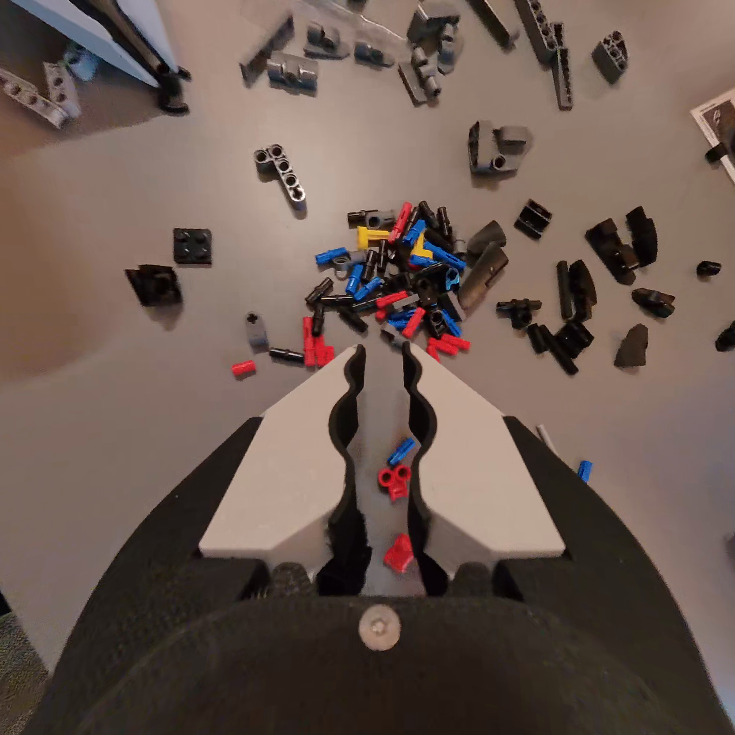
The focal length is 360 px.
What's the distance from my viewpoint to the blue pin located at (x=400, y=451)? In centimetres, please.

Depth: 16.8 centimetres.

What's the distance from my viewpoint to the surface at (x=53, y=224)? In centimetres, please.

Depth: 17.4 centimetres.

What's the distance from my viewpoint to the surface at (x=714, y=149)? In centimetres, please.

Depth: 20.6 centimetres.

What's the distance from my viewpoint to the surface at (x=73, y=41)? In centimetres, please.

Depth: 17.8 centimetres.

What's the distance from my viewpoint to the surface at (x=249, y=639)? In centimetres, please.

Depth: 4.7 centimetres.

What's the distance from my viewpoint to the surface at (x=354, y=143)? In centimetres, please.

Depth: 19.3 centimetres.

